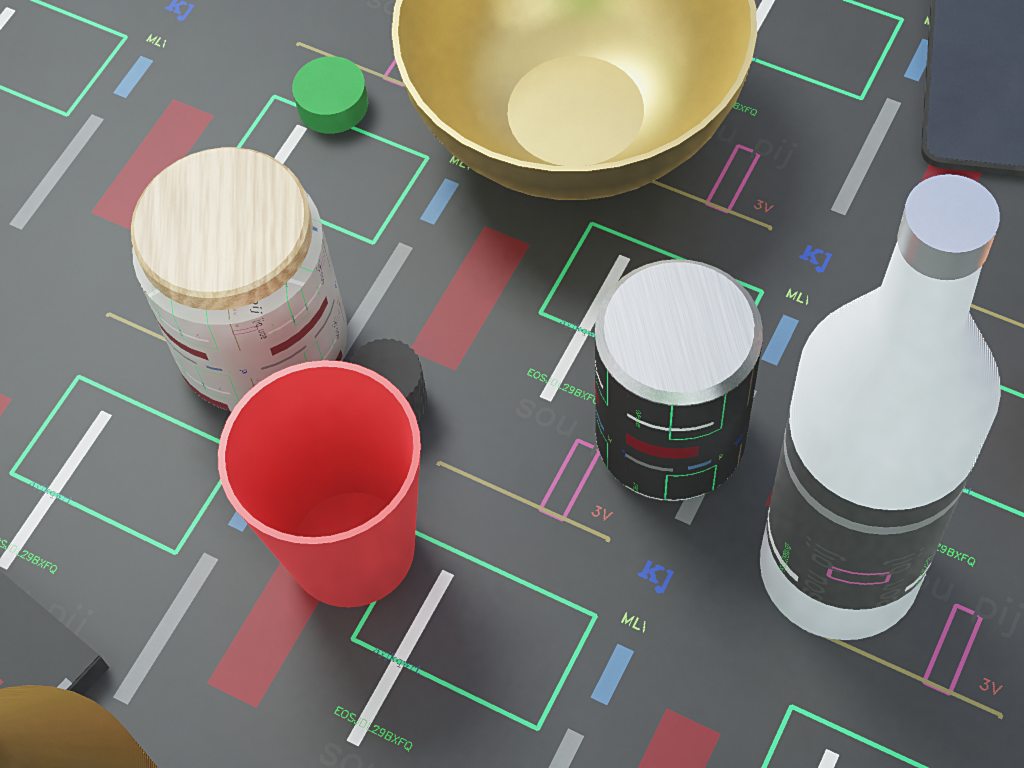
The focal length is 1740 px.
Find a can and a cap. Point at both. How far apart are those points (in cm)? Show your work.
Can: pixel (675, 378), depth ≈ 75.2 cm
Cap: pixel (330, 94), depth ≈ 94.8 cm
Offset in the image plane ≈ 23.0 cm
Depth offset = 94.8 - 75.2 = 19.6 cm
Total distance = √(offset in the image plane² + depth offset²) = √(23.0² + 19.6²) = 30.2 cm
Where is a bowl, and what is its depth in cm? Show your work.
Position in the image: (573, 85)
Edges: (410, 100), (736, 100)
Span in pixels = 736 - 410 = 326 px
Real span ≈ 16.2 cm
Depth = focal length · real span / span in pixels = 1740 · 16.2 / 326 = 86.5 cm
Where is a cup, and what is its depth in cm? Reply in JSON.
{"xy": [327, 477], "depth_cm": 83.6}
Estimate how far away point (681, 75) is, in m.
0.947
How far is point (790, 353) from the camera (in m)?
0.880
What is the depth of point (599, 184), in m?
0.857
